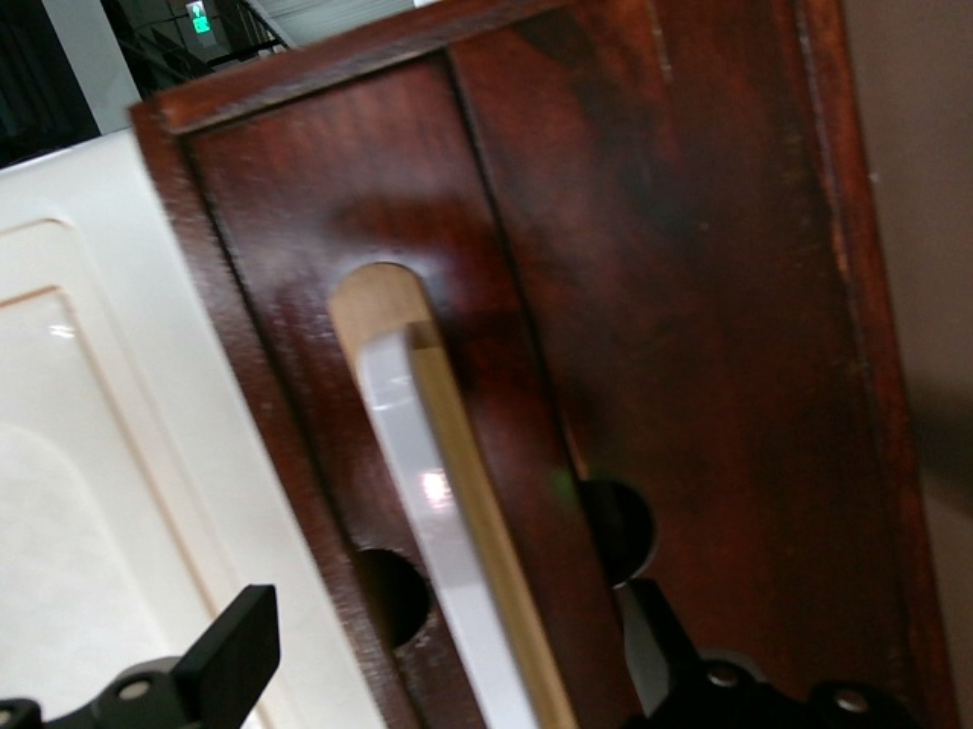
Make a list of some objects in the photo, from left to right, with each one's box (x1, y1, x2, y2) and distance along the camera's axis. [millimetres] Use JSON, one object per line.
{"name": "white panel door", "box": [0, 132, 383, 729], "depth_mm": 196}
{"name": "dark brown wooden cabinet", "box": [134, 0, 958, 729], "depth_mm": 179}

